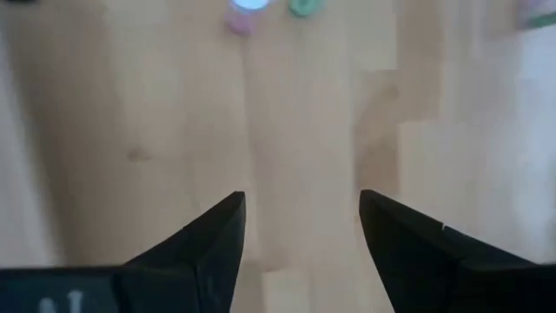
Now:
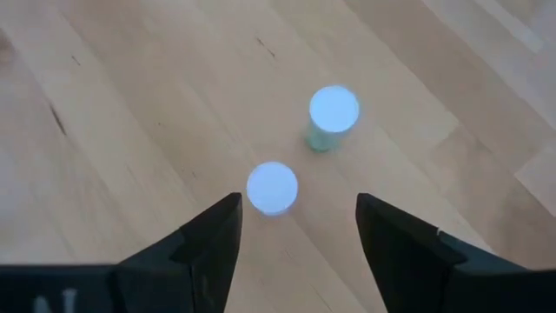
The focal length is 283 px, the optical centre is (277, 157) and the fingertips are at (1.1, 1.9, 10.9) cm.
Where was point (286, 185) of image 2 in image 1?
out of view
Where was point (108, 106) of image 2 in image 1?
out of view
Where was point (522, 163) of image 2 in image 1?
[407, 120]
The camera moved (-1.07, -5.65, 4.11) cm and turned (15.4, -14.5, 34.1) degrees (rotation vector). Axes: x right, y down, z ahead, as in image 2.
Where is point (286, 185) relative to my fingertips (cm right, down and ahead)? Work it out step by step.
Match in image 1: out of view, so can't triangulate
Depth ≈ 14.6 cm
Right of the camera = (x − centre x) × depth / focal length = (286 − 277) × 14.6 / 283 = 0.5 cm
Down from the camera = (y − centre y) × depth / focal length = (185 − 157) × 14.6 / 283 = 1.4 cm
From the fingertips = (right, down, depth) − fingertips = (0.5, 1.4, 14.6) − (1.1, 1.9, 10.9) = (-0.6, -0.5, 3.7) cm
Between the fingers? no
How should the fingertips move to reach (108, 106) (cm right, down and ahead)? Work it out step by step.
Match in image 1: out of view, so can't triangulate
Depth ≈ 22.8 cm
Right of the camera ≈ -13.8 cm
Down from the camera ≈ -4.1 cm
From the fingertips = (right, down, depth) − fingertips = (-13.8, -4.1, 22.8) − (1.1, 1.9, 10.9) = (-14.9, -6.0, 11.9) cm
Between the fingers? no
